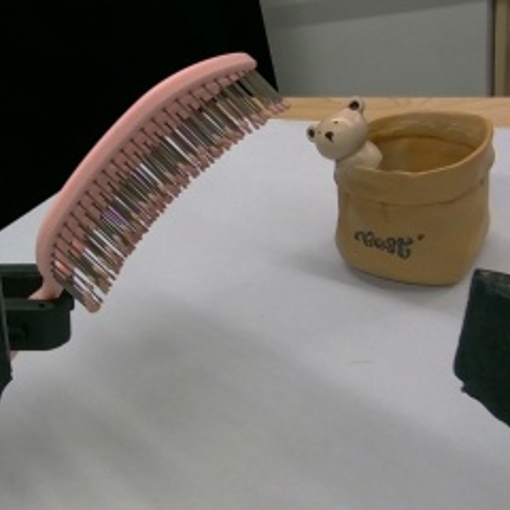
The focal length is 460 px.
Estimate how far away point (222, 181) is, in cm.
44.6
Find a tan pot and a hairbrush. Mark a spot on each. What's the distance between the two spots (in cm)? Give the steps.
Tan pot: pixel (413, 226), depth ≈ 23.6 cm
Hairbrush: pixel (215, 100), depth ≈ 17.1 cm
Offset across the image ≈ 11.4 cm
Depth offset = 23.6 − 17.1 = 6.5 cm
Total distance = √(offset across the image² + depth offset²) = √(11.4² + 6.5²) = 13.1 cm
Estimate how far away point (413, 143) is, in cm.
27.5
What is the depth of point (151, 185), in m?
0.18
